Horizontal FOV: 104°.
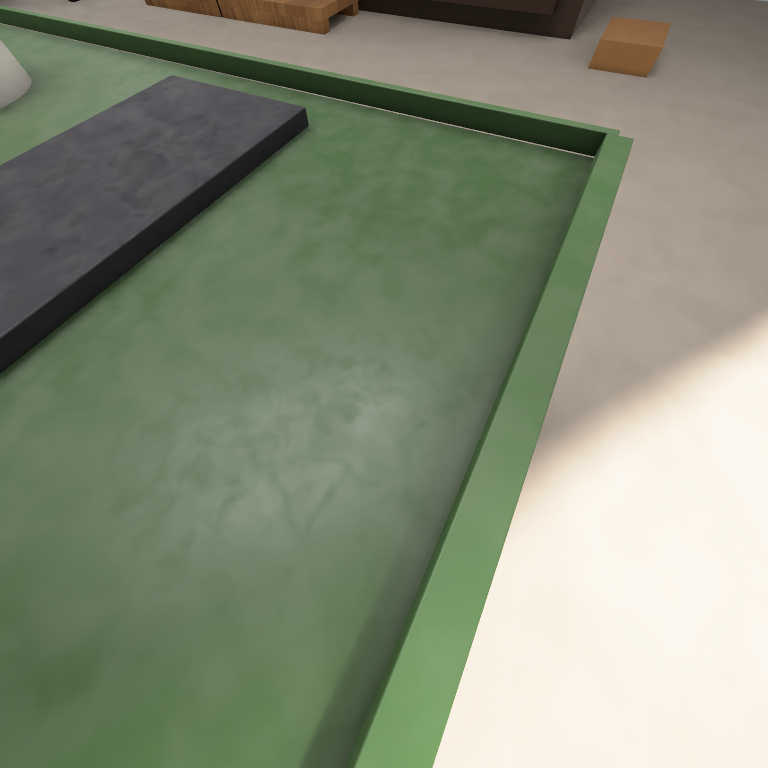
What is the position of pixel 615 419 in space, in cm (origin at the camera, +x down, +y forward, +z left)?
(13.3, 112.5, -86.9)

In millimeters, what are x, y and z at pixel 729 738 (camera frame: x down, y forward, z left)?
(883, 746, -860)

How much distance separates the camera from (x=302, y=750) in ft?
0.57

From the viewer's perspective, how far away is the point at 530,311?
31.2cm

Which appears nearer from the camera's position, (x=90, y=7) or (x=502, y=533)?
(x=502, y=533)

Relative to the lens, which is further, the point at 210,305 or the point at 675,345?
the point at 675,345

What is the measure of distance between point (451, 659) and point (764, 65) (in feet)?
15.39

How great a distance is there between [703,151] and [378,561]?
3.10 meters

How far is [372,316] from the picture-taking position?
315 mm

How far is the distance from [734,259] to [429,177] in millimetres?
1994

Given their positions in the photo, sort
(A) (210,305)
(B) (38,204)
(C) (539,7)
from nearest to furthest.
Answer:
(A) (210,305), (B) (38,204), (C) (539,7)

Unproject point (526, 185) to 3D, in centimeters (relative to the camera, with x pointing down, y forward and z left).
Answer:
(-27.2, 41.0, -19.5)

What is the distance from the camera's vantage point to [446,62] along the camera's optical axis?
262.7 centimetres

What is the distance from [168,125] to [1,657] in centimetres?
64.1

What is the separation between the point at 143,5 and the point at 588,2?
4982 millimetres

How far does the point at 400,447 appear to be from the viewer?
25.1 cm

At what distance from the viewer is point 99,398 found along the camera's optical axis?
0.28m

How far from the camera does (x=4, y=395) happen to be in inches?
11.17

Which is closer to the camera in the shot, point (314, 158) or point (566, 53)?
point (314, 158)

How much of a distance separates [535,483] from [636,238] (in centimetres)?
145.9

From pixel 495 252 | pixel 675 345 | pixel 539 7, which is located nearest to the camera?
pixel 495 252

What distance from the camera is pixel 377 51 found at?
2.78 m

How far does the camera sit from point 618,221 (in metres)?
1.63
